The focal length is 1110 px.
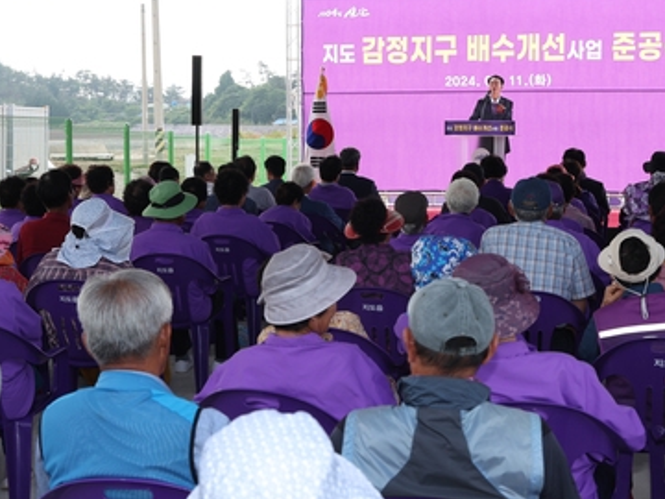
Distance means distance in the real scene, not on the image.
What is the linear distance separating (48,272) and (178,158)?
2807 cm

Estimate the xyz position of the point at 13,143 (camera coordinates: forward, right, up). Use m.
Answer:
(14.06, -3.97, 1.33)

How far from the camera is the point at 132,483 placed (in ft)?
7.04

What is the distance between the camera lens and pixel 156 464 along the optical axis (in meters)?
2.46

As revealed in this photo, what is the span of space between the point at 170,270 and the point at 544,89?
10.9 metres

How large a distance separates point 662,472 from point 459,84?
12729 millimetres

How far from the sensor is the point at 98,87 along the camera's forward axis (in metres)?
43.9

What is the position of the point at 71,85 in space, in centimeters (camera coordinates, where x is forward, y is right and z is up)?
(4453, -1037, 650)

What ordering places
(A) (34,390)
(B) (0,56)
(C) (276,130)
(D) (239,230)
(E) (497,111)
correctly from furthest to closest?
(B) (0,56) → (C) (276,130) → (E) (497,111) → (D) (239,230) → (A) (34,390)

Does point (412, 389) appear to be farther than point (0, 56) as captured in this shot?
No

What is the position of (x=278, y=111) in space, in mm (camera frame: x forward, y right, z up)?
(35771, -1750, 4430)

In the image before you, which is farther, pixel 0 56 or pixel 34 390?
pixel 0 56

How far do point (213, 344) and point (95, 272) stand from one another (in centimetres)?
231

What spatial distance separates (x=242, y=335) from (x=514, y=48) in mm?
10274

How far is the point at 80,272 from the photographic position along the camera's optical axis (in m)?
4.73

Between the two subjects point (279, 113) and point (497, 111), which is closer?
point (497, 111)

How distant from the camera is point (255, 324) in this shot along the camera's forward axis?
6.24 metres

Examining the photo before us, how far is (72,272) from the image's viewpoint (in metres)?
4.75

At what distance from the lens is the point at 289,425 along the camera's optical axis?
136 centimetres

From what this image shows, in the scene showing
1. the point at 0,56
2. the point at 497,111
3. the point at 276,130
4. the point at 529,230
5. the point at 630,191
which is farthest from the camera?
the point at 0,56

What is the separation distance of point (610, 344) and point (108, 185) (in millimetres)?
4418

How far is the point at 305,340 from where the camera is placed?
3.04 metres

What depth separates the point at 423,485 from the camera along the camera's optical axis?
6.85 ft
